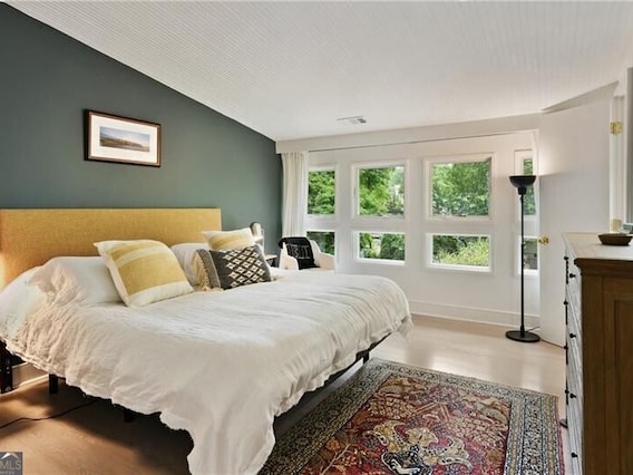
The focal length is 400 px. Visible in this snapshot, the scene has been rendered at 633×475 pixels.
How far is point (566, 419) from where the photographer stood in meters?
2.35

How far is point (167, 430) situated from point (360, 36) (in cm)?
291

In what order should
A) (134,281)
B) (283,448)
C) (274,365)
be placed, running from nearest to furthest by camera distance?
(274,365)
(283,448)
(134,281)

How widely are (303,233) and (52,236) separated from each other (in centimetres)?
315

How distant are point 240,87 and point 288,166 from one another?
1.82 meters

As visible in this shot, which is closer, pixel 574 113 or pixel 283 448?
pixel 283 448

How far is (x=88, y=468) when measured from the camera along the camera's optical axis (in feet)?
6.52

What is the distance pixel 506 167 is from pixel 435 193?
2.78 feet

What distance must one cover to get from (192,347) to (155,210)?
8.07ft

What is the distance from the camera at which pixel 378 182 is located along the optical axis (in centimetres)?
540

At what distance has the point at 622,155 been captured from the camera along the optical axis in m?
3.32

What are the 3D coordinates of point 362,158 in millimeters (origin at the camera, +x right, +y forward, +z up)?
(618, 5398, 1057)

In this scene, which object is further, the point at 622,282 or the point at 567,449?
the point at 567,449

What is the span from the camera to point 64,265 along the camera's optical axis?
2672 mm

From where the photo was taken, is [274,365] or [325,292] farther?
[325,292]

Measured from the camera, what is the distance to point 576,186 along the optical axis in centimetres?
373

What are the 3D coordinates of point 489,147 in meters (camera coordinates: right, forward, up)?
(1.96, 4.57, 1.02)

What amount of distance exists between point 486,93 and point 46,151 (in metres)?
3.80

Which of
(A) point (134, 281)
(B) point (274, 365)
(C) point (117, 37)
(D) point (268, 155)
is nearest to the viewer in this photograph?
(B) point (274, 365)

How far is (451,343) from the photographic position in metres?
3.91

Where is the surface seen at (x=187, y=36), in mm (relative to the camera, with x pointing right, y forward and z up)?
(-998, 3085, 1557)

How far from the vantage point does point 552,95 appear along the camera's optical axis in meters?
3.70

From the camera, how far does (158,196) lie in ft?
13.3
